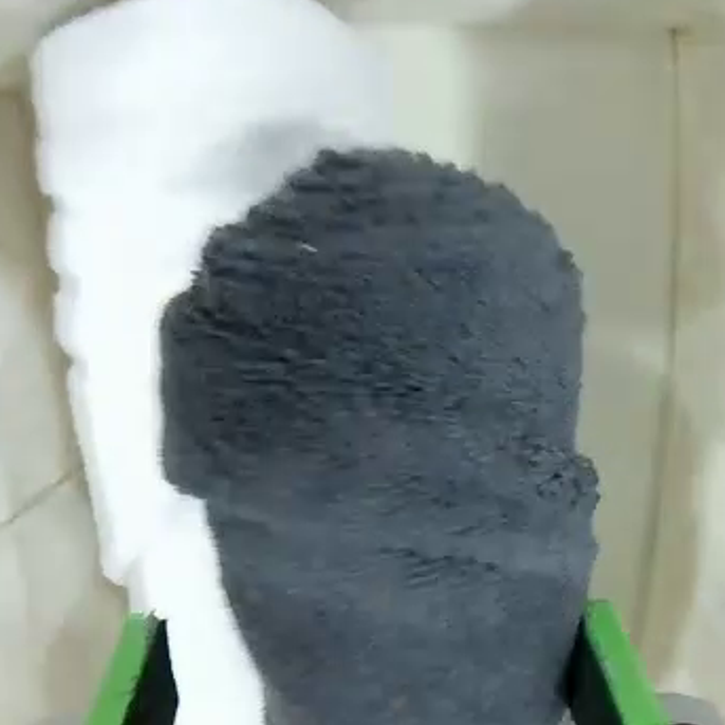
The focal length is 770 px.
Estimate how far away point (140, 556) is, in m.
0.183
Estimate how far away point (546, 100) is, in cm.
20.3
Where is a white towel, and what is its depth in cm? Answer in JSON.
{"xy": [157, 178], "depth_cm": 14.5}
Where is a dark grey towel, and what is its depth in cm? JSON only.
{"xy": [389, 537], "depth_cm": 10.4}
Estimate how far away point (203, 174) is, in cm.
14.6
